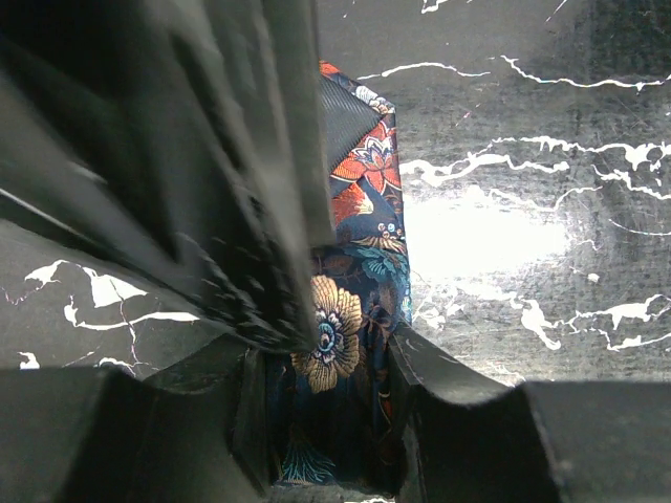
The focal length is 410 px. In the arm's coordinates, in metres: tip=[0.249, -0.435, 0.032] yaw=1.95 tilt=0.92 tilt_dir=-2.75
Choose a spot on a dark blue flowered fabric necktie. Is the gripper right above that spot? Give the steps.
Dark blue flowered fabric necktie: at (329, 393)
Going straight down, the gripper lands at: (331, 308)
Error right in the image ≈ 0.001 m
Error up in the image ≈ -0.017 m
Image right, in the arm's axes = (cos(yaw), sin(yaw)) = (cos(1.95), sin(1.95)) = (-0.370, 0.929)
Image up, in the arm's axes = (-sin(yaw), cos(yaw)) = (-0.929, -0.370)
Move = error right * image right + error up * image up = 0.001 * (-0.370, 0.929) + (-0.017) * (-0.929, -0.370) = (0.015, 0.007) m
New position = tip + move = (0.249, -0.435) + (0.015, 0.007) = (0.264, -0.428) m
Length of the move = sqrt(0.015^2 + 0.007^2) = 0.017 m
Lined up (within 0.02 m)? 0.017 < 0.02, so yes
